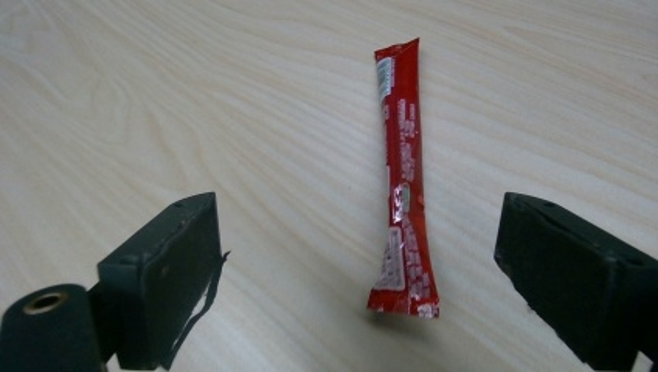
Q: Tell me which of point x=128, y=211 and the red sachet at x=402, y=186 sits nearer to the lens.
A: The red sachet at x=402, y=186.
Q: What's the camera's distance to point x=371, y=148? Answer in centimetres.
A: 17.7 centimetres.
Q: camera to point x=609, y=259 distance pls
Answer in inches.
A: 2.5 inches.
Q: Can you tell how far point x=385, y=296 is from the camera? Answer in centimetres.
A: 13.1 centimetres.
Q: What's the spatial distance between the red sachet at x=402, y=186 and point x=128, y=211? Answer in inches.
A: 5.7 inches.
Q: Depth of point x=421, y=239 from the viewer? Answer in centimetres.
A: 14.1 centimetres.
